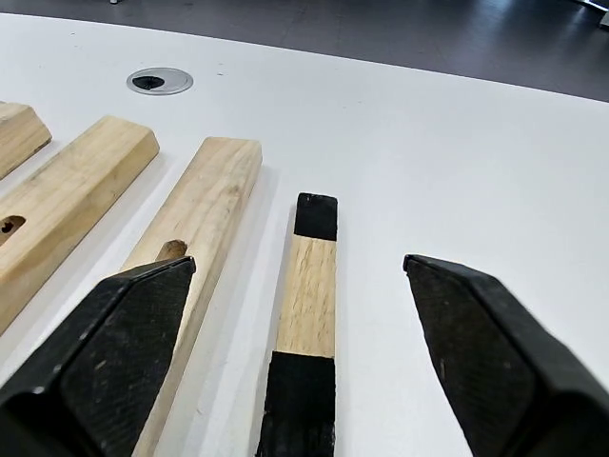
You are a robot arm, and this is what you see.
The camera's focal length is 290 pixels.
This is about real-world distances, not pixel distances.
Between the point at (x=133, y=272) and the point at (x=355, y=245), the distance is 120 mm.
From the viewpoint, the point at (x=357, y=275) is farther than the point at (x=133, y=272) by approximately 80 mm.
The distance of the point at (x=93, y=170) from the point at (x=357, y=275) is about 152 mm.
Between the point at (x=324, y=89) and the point at (x=93, y=170), the one more in the foreground is the point at (x=93, y=170).
Of the point at (x=167, y=42) and the point at (x=355, y=245), the one sitting further away is the point at (x=167, y=42).
